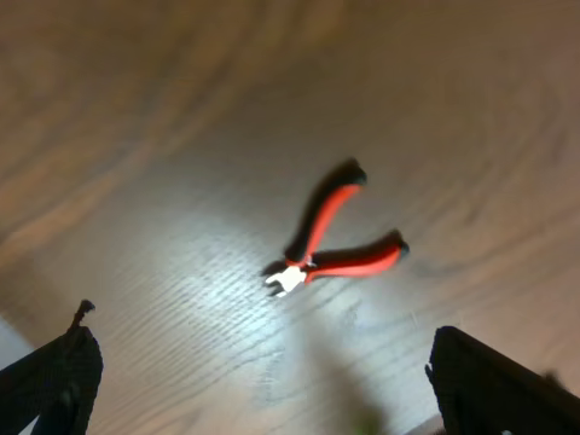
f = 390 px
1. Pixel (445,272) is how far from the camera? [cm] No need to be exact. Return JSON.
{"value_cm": 32}
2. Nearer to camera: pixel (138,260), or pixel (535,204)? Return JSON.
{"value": "pixel (138,260)"}
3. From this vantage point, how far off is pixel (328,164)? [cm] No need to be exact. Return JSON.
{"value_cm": 27}
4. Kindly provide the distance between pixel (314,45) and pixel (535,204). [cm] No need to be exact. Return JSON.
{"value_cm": 21}
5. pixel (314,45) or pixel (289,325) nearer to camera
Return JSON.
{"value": "pixel (314,45)"}
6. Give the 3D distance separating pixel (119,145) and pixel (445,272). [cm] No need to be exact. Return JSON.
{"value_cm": 26}
